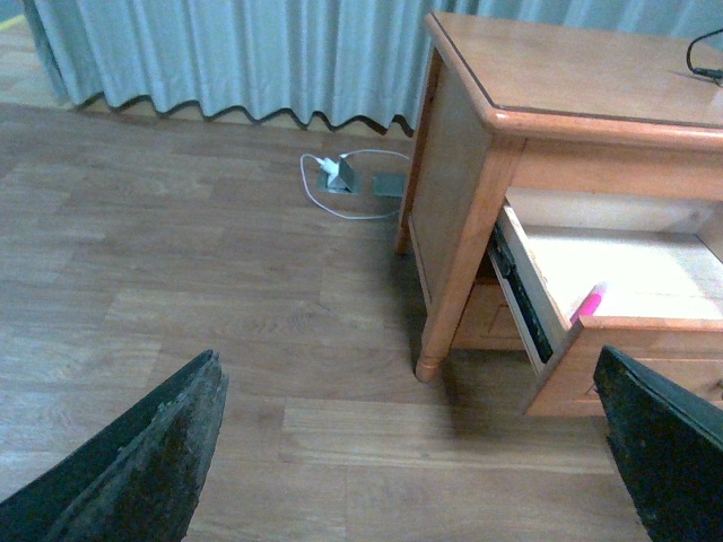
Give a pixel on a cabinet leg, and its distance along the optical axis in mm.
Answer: (435,339), 718 millimeters
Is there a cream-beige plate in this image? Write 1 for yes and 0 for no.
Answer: 0
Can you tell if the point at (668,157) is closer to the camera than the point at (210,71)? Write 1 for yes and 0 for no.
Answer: 1
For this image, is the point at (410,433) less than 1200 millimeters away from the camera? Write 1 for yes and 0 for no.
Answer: 1
